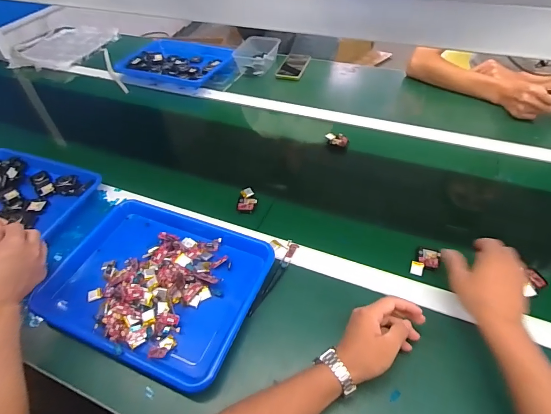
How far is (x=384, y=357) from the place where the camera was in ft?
1.38

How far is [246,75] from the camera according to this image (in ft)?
3.38

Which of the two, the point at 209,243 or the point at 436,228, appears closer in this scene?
the point at 209,243

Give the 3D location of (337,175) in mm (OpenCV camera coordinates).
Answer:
(238, -121, 1305)

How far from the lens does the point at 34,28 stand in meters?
1.72

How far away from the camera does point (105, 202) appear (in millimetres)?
702

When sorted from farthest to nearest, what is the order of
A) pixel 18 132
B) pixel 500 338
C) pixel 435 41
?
pixel 18 132
pixel 500 338
pixel 435 41

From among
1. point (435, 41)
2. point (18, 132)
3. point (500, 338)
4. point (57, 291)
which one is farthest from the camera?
point (18, 132)

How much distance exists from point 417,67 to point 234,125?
38.56 inches

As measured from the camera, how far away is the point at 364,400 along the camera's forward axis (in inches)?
17.35

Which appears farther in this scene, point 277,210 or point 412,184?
point 412,184

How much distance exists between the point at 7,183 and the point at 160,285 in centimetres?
46.9

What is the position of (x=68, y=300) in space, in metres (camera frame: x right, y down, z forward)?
(-0.344, 0.155, 0.572)

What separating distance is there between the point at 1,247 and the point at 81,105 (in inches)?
54.80

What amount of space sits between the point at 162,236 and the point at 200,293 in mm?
130

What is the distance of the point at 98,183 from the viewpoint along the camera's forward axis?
0.71m

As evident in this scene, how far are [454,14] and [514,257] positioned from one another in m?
0.33

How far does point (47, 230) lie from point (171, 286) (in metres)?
0.29

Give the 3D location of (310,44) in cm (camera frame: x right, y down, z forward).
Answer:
(12.6, -58.2, 123.2)

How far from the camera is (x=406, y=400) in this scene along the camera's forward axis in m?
0.44

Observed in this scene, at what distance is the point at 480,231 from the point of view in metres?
1.15

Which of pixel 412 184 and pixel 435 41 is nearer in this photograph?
pixel 435 41

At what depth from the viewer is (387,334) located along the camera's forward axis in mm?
433
